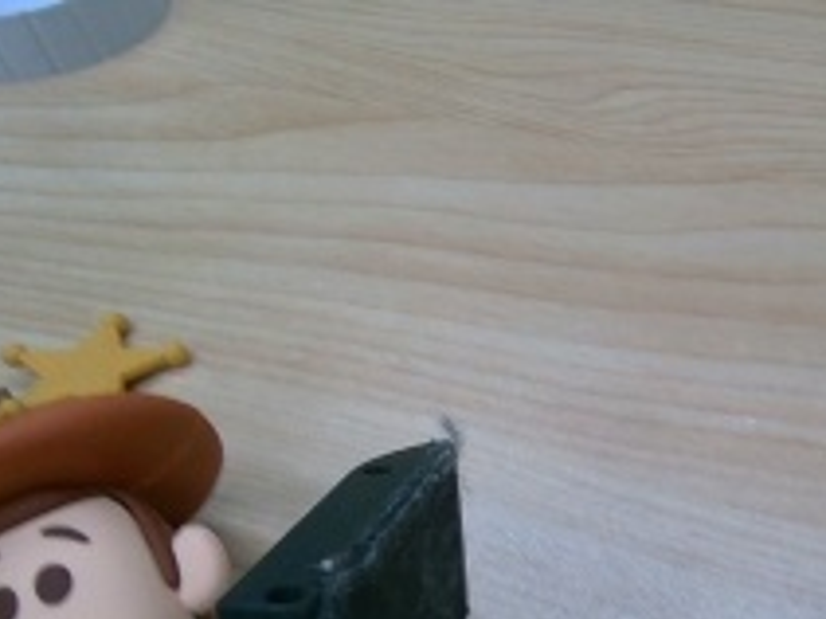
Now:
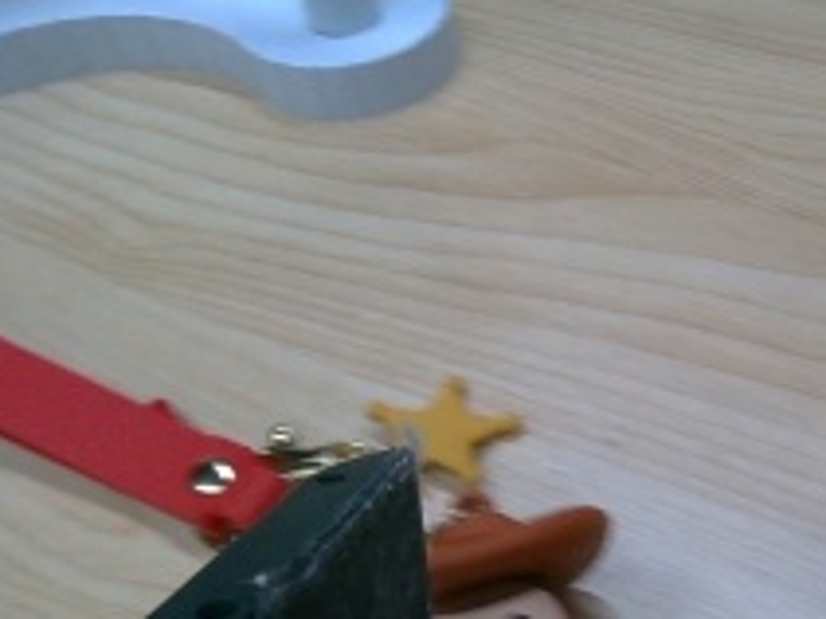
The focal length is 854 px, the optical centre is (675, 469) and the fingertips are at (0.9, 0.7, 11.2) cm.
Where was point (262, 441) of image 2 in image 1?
out of view
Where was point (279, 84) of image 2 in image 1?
out of view
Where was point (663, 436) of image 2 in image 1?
[348, 350]
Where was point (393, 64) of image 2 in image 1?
[76, 12]
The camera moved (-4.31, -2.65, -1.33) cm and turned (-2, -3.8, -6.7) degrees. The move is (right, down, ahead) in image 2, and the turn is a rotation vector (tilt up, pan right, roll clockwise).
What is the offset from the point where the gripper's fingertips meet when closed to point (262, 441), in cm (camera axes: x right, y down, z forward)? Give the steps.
In image 1: out of view, so can't triangulate
Depth by eye ≈ 16.8 cm
Right of the camera = (x − centre x) × depth ÷ focal length = (262 − 675) × 16.8 ÷ 854 = -8.1 cm
Down from the camera = (y − centre y) × depth ÷ focal length = (441 − 469) × 16.8 ÷ 854 = -0.6 cm
Offset = (right, down, depth) − fingertips = (-8.1, -0.6, 16.8) − (0.9, 0.7, 11.2) = (-9.0, -1.3, 5.6) cm
Between the fingers? no
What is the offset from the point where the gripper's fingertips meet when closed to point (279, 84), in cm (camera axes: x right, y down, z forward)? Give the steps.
In image 1: out of view, so can't triangulate
Depth by eye ≈ 22.2 cm
Right of the camera = (x − centre x) × depth ÷ focal length = (279 − 675) × 22.2 ÷ 854 = -10.3 cm
Down from the camera = (y − centre y) × depth ÷ focal length = (84 − 469) × 22.2 ÷ 854 = -10.0 cm
Offset = (right, down, depth) − fingertips = (-10.3, -10.0, 22.2) − (0.9, 0.7, 11.2) = (-11.2, -10.7, 11.0) cm
Between the fingers? no
